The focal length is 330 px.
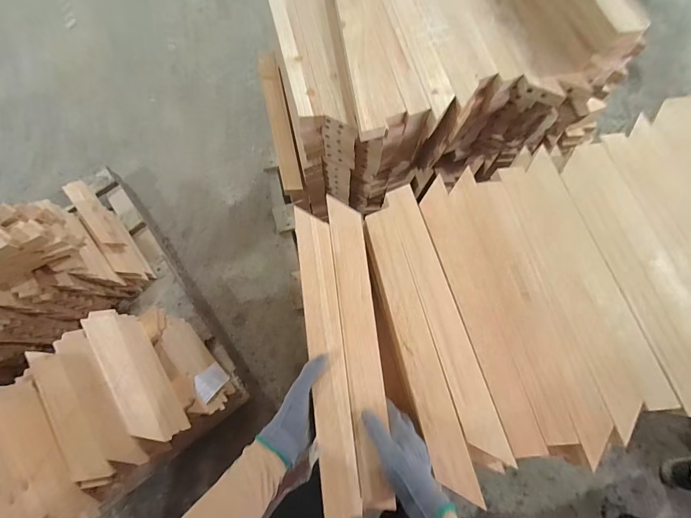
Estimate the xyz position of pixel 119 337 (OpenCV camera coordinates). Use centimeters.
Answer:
(-47.6, 16.6, 67.4)

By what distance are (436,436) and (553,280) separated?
0.302 m

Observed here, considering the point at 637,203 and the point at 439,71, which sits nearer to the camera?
the point at 637,203

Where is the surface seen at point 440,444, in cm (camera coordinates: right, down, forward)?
(13.2, 26.0, 47.2)

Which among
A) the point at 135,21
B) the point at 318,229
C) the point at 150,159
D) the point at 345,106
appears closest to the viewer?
the point at 318,229

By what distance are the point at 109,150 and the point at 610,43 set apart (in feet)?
5.789

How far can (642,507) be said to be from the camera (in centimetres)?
111.6

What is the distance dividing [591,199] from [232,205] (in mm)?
1200

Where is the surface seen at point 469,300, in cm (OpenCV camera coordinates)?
(19.2, 6.4, 52.5)

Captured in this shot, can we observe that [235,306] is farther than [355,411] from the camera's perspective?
Yes

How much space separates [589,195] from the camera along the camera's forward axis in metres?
0.583

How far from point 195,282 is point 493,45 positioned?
1197 mm

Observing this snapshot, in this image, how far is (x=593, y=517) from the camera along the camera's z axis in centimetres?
111.1

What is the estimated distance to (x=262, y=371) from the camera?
1.194m

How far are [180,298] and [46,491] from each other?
0.613m

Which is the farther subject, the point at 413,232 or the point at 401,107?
the point at 401,107

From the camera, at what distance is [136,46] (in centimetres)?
167.1

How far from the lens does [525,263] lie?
0.545 m

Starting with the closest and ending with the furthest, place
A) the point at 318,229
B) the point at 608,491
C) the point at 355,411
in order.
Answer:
1. the point at 355,411
2. the point at 318,229
3. the point at 608,491

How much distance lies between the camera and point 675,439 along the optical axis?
1.158 metres

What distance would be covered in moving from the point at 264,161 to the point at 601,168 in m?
1.106

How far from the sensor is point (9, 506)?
0.548 meters

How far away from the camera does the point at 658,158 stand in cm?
61.5
